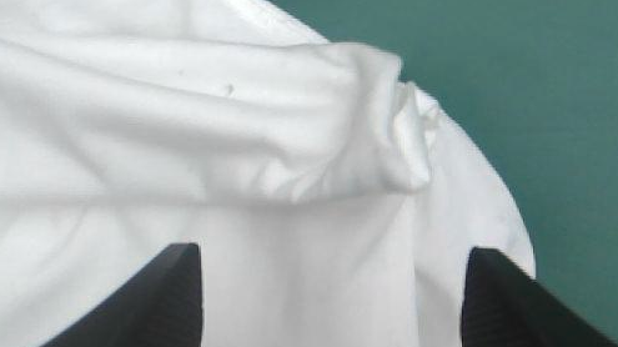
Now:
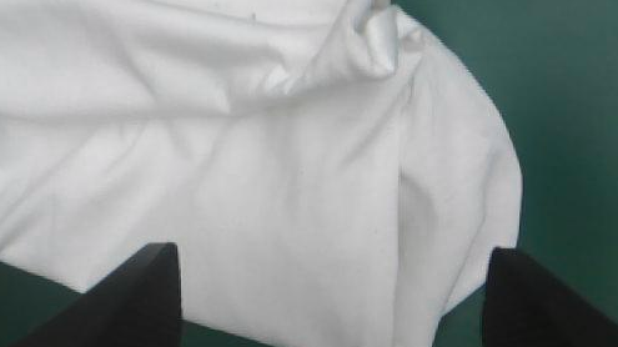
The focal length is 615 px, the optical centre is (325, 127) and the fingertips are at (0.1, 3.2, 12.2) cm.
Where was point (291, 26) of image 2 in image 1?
[285, 108]
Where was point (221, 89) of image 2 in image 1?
[196, 178]
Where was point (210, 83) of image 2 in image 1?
[182, 172]
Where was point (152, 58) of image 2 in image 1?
[104, 141]
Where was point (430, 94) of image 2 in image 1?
[444, 179]
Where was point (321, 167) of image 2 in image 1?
[328, 274]
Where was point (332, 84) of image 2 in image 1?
[355, 193]
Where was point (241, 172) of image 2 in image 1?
[221, 273]
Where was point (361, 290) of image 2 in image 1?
out of view
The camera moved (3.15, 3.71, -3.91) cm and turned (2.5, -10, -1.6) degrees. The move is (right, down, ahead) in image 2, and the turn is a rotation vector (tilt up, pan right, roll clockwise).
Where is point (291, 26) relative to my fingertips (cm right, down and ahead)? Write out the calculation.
In image 1: (285, 108)
Lens distortion: small
Corrected for the turn = (285, 108) rotated by (-2.5, 10, 1.6) degrees = (393, 135)
Shift in y = 135 − 26 = 109 px
Pixels from centre = 135 − 127 = 8 px
Depth = (focal length × move down − pixels from centre × move ahead) / shift = (615 × 3.71 − 8 × (-3.91)) / 109 = (2281.65 − (-31.28)) / 109 = 2312.93 / 109 = 21.2 cm
Right of the camera = (x − centre x) × depth / focal length = (291 − 325) × 21.2 / 615 = -1.2 cm
Down from the camera = (y − centre y) × depth / focal length = (26 − 127) × 21.2 / 615 = -3.5 cm
From the fingertips = (right, down, depth) − fingertips = (-1.2, -3.5, 21.2) − (0.1, 3.2, 12.2) = (-1.3, -6.7, 9.0) cm
Between the fingers? no
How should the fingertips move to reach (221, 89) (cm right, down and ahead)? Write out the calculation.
In image 1: (196, 178)
Lens distortion: small
Corrected for the turn = (196, 178) rotated by (-2.5, 10, 1.6) degrees = (303, 202)
Shift in y = 202 − 89 = 113 px
Pixels from centre = 202 − 127 = 75 px
Depth = (focal length × move down − pixels from centre × move ahead) / shift = (615 × 3.71 − 75 × (-3.91)) / 113 = (2281.65 − (-293.25)) / 113 = 2574.9 / 113 = 22.8 cm
Right of the camera = (x − centre x) × depth / focal length = (221 − 325) × 22.8 / 615 = -3.9 cm
Down from the camera = (y − centre y) × depth / focal length = (89 − 127) × 22.8 / 615 = -1.4 cm
From the fingertips = (right, down, depth) − fingertips = (-3.9, -1.4, 22.8) − (0.1, 3.2, 12.2) = (-4.0, -4.6, 10.6) cm
Between the fingers? no
